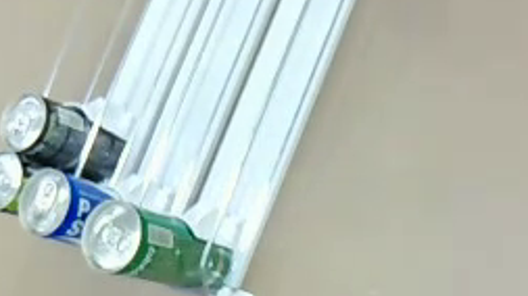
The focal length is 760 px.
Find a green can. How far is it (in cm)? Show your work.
Position in the image: (134, 242)
Opposite edges: (147, 278), (166, 216)
Size in pixels = √((166 - 147)² + (278 - 216)²) = 65 px
Actual size ≈ 4.6 cm
Distance = focal length · actual size / size in pixels = 760 · 4.6 / 65 = 53.8 cm
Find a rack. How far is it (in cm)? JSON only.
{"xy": [207, 99], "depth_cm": 66.9}
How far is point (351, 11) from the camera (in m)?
0.625
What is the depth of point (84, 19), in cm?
77.3
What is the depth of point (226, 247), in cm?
61.7
